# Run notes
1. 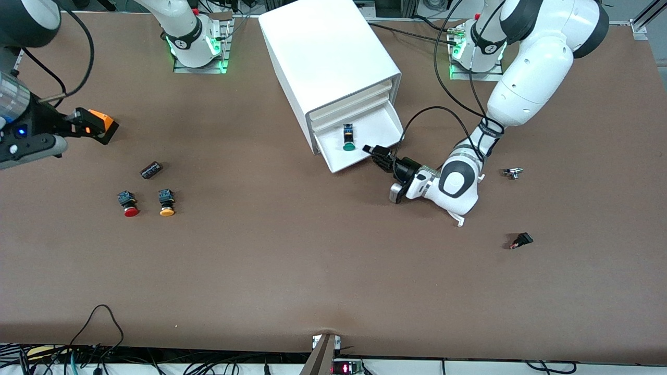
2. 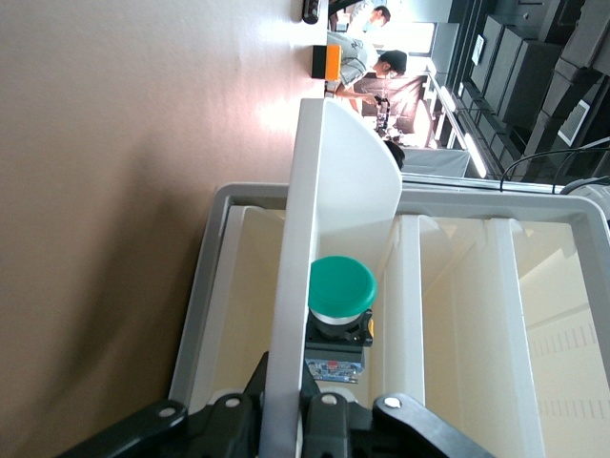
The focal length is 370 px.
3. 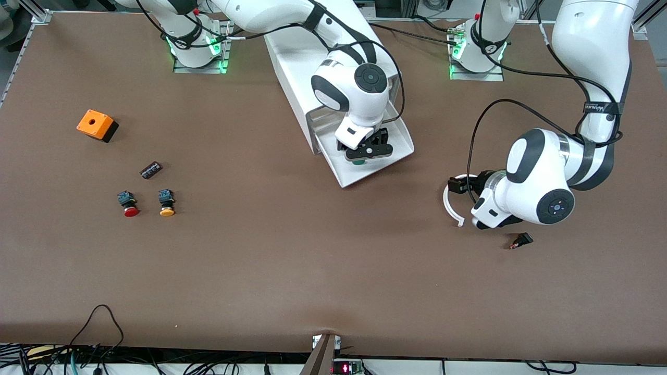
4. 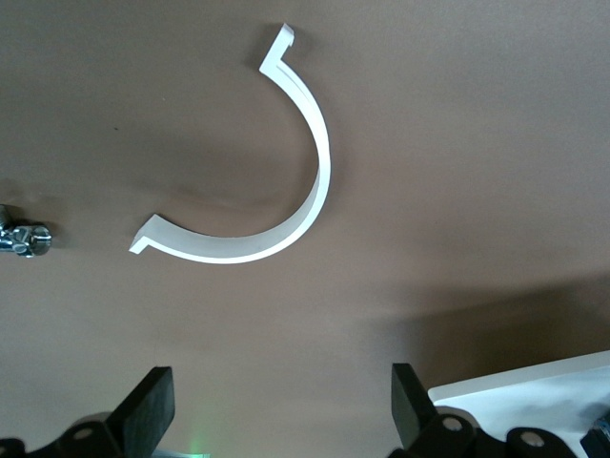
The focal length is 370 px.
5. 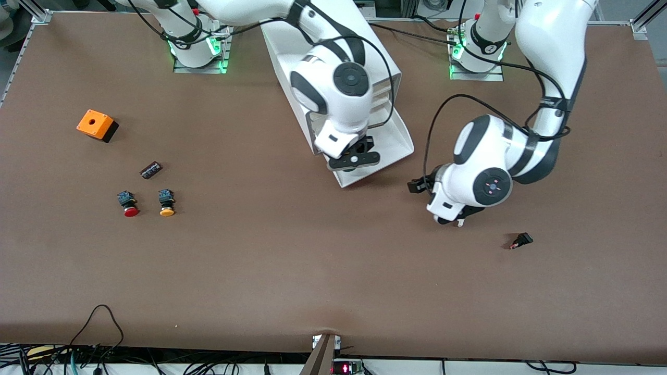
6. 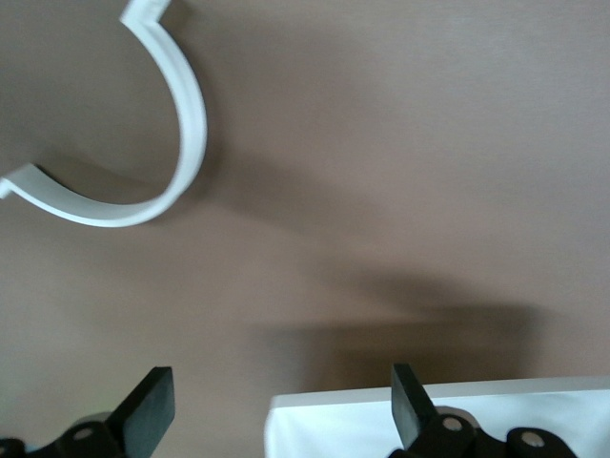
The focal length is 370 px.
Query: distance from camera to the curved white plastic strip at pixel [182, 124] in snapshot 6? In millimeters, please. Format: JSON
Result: {"value_mm": 234}
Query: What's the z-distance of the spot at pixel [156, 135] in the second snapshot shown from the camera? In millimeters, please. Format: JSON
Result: {"value_mm": 195}
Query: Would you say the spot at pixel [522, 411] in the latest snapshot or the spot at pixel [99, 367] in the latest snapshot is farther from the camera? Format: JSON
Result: {"value": "spot at pixel [99, 367] in the latest snapshot"}
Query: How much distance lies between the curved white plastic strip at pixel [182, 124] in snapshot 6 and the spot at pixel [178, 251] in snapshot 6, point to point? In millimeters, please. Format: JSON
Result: {"value_mm": 116}
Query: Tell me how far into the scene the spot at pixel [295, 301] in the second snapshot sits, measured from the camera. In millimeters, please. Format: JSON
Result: {"value_mm": 136}
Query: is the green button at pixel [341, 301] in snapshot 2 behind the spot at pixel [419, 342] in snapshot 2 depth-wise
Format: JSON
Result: {"value": false}
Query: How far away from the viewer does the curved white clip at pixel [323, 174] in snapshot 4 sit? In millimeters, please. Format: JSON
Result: {"value_mm": 245}
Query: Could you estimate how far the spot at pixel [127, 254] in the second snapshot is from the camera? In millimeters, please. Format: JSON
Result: {"value_mm": 177}
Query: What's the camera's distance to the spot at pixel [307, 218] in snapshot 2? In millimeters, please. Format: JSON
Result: {"value_mm": 150}
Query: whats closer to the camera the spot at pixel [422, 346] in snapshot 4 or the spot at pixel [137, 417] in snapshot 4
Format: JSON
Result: {"value": "spot at pixel [137, 417] in snapshot 4"}
